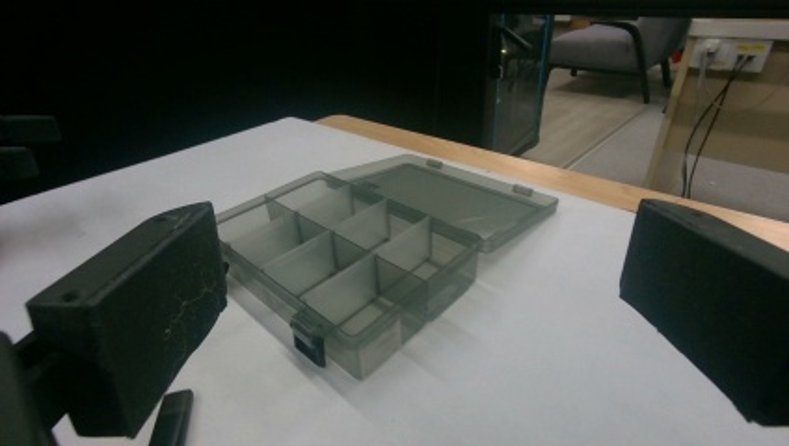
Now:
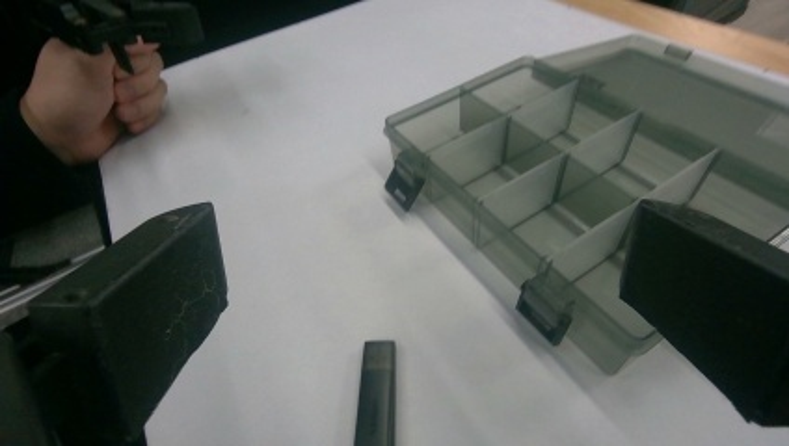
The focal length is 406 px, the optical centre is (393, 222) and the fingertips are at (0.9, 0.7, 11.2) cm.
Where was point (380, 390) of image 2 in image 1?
[171, 429]
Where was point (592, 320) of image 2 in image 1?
[332, 335]
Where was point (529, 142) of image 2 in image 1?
[311, 227]
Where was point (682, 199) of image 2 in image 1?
[422, 254]
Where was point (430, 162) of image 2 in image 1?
[230, 248]
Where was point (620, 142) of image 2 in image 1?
[381, 221]
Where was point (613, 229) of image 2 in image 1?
[360, 275]
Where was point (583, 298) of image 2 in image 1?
[326, 321]
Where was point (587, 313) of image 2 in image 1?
[331, 332]
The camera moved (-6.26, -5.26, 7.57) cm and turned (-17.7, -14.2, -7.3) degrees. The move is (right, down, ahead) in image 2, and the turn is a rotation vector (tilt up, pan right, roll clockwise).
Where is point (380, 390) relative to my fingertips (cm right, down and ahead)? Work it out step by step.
In image 1: (171, 429)
Lens distortion: small
Without the rotation = (171, 429) rotated by (17.7, 14.2, 7.3) degrees = (289, 259)
Disparity in y = 259 - 390 = -131 px
Pixels from centre = 259 - 222 = 37 px
Depth = (focal length · move down - pixels from centre · move ahead) / disparity = (406 · (-5.26) - 37 · 7.57) / (-131) = (-2135.56 - 280.09) / (-131) = -2415.65 / (-131) = 18.4 cm
Right of the camera = (x - centre x) · depth / focal length = (380 - 393) · 18.4 / 406 = -0.6 cm
Down from the camera = (y - centre y) · depth / focal length = (390 - 222) · 18.4 / 406 = 7.6 cm
Offset = (right, down, depth) - fingertips = (-0.6, 7.6, 18.4) - (0.9, 0.7, 11.2) = (-1.5, 6.9, 7.2) cm
Between the fingers? no
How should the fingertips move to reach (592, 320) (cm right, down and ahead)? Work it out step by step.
In image 1: (332, 335)
Lens distortion: small
Without the rotation = (332, 335) rotated by (17.7, 14.2, 7.3) degrees = (429, 204)
Disparity in x = 429 - 592 = -163 px
Pixels from centre = 429 - 393 = 36 px
Depth = (focal length · move right - pixels from centre · move ahead) / disparity = (406 · (-6.26) - 36 · 7.57) / (-163) = (-2541.56 - 272.52) / (-163) = -2814.08 / (-163) = 17.3 cm
Right of the camera = (x - centre x) · depth / focal length = (592 - 393) · 17.3 / 406 = 8.5 cm
Down from the camera = (y - centre y) · depth / focal length = (320 - 222) · 17.3 / 406 = 4.2 cm
Offset = (right, down, depth) - fingertips = (8.5, 4.2, 17.3) - (0.9, 0.7, 11.2) = (7.6, 3.5, 6.1) cm
Between the fingers? no
